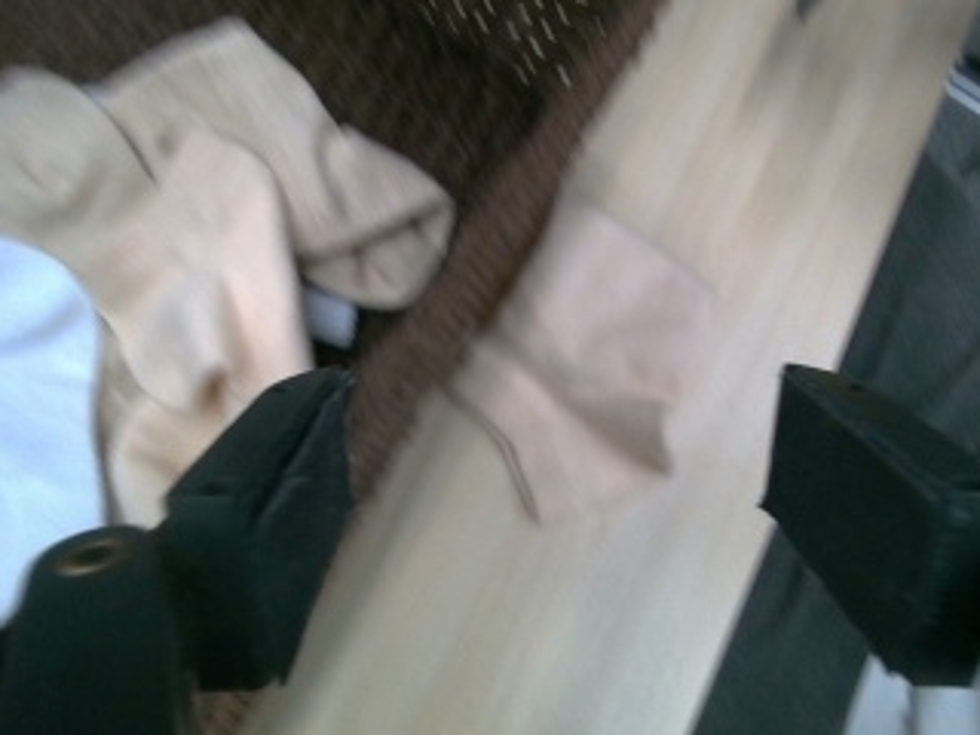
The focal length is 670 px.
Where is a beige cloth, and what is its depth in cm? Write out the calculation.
Location: (574, 381)
Edges: (521, 494), (665, 256)
Span in the image = sqrt((665 - 521)^2 + (494 - 256)^2) = 278 px
Real span ≈ 11.3 cm
Distance from the camera = focal length * real span / span in the image = 670 * 11.3 / 278 = 27.2 cm
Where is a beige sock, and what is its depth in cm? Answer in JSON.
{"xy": [372, 215], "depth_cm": 23.5}
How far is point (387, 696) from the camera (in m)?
0.248
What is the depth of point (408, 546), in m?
0.256
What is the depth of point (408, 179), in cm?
24.1
